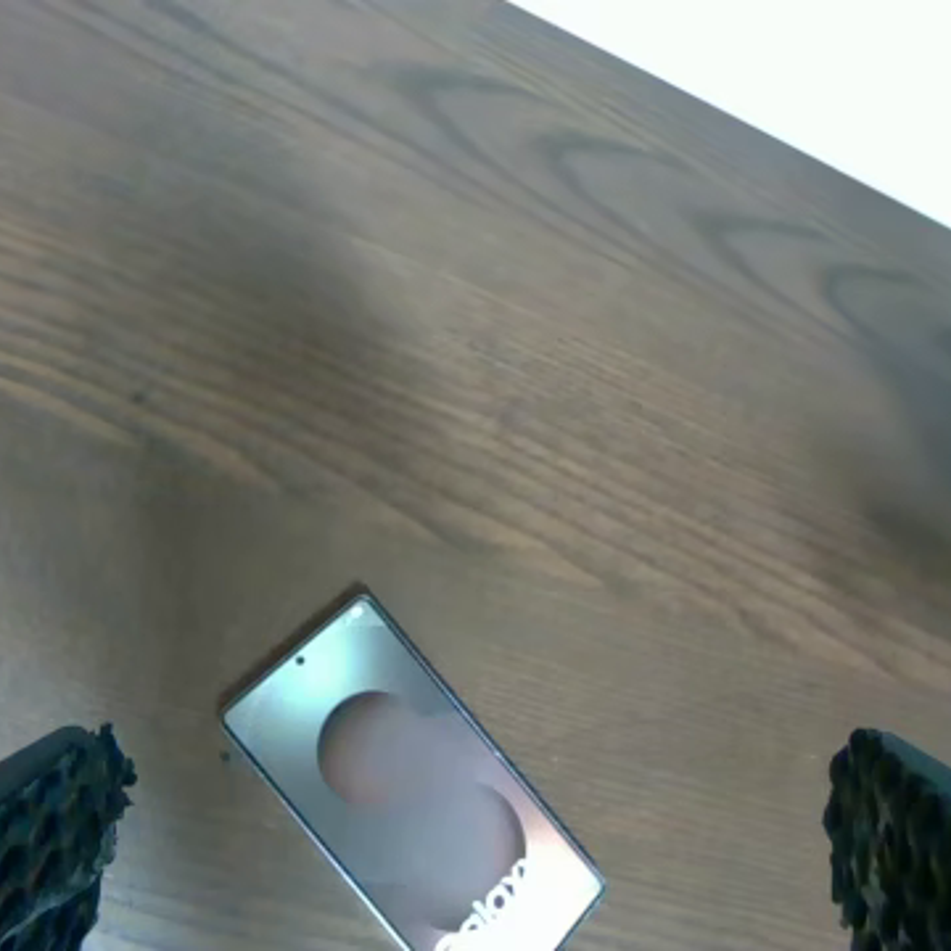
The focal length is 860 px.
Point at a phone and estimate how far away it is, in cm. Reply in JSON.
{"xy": [416, 807], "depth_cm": 34.9}
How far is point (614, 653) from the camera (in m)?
0.409
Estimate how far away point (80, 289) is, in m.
0.367
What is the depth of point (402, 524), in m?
0.389
